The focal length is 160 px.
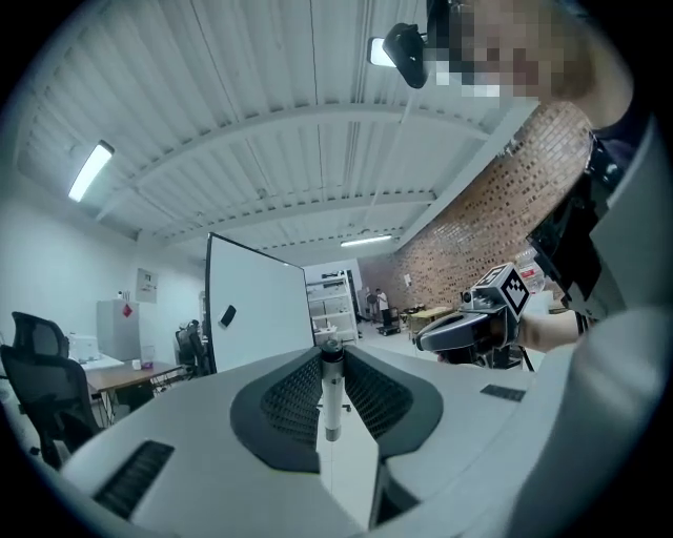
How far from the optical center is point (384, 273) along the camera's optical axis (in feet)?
15.45

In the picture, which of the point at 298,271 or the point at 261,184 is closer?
the point at 298,271

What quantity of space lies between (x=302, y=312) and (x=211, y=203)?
218.6 centimetres

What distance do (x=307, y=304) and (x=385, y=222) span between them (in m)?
2.96

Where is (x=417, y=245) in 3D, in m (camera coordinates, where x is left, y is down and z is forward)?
(-2.028, -0.479, 3.526)

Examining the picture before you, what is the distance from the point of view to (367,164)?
6.345ft

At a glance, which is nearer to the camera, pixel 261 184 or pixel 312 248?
pixel 261 184

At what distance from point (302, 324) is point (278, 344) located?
44.7 centimetres

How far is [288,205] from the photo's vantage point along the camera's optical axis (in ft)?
8.44

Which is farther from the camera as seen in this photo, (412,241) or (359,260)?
(359,260)

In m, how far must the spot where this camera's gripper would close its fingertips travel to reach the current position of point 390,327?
5.27

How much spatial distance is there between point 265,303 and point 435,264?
3.26 m

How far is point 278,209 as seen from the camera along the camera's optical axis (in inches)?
101.32

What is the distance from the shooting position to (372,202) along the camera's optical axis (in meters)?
2.49

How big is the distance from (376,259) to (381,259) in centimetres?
13.1

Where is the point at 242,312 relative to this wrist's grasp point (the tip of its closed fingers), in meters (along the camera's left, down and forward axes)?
(0.551, 0.230, 0.742)

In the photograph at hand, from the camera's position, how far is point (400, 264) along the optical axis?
449.3 cm

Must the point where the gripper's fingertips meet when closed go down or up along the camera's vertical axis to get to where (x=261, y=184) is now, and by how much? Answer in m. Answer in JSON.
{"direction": "up", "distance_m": 1.182}

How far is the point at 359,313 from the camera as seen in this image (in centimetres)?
504.2

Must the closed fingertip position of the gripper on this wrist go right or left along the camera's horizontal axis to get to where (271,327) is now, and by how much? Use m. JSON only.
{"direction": "left", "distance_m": 0.458}

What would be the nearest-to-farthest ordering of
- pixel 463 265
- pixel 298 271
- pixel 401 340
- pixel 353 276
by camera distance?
pixel 298 271 → pixel 463 265 → pixel 401 340 → pixel 353 276

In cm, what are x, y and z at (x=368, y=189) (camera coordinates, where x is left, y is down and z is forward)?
(-59.0, -127.3, 248.3)

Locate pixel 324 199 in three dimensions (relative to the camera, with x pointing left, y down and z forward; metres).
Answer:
(0.152, -1.127, 2.575)

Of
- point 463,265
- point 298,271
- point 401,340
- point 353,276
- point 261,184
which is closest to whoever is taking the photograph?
point 298,271

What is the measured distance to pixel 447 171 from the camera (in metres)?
2.12

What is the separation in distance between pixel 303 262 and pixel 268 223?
1682 mm

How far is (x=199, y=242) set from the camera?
2973 millimetres
